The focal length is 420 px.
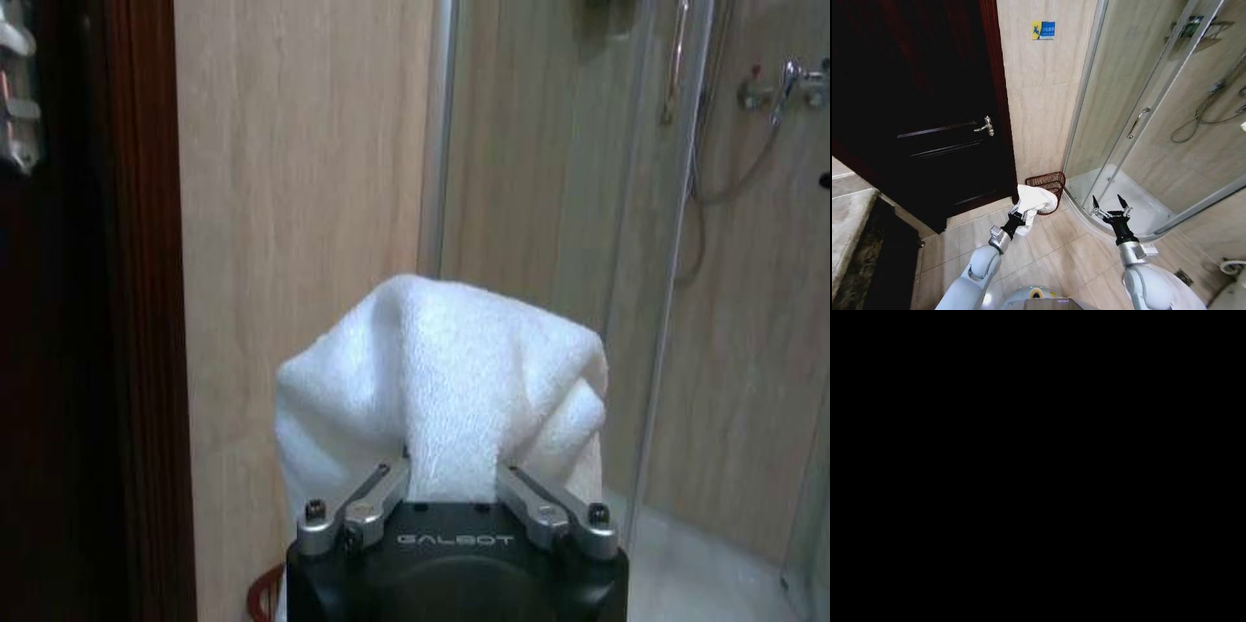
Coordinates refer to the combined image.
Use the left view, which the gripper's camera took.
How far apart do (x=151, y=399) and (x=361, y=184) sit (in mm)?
402

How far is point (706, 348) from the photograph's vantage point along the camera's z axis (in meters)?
1.264

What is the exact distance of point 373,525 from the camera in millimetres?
129

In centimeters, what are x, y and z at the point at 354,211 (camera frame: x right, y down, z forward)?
(-11.4, -13.6, 73.1)

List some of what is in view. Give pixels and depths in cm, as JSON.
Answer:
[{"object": "towel", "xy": [441, 381], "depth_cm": 17.4}]

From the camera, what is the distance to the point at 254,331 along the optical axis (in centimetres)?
61.5

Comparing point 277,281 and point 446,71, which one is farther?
point 446,71

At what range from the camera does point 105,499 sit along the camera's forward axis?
539 mm

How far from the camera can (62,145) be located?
0.484 meters

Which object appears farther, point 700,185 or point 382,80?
point 700,185

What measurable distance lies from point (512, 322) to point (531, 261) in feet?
1.953

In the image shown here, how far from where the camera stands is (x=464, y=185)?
84.9 centimetres

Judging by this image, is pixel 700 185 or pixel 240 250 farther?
pixel 700 185

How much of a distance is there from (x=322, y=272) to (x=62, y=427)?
37.1 cm

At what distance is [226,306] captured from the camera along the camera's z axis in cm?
57.7

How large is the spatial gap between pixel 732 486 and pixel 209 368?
143.5 cm

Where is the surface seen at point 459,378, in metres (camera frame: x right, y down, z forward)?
(0.016, 0.019, 0.176)

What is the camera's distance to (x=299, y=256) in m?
0.657
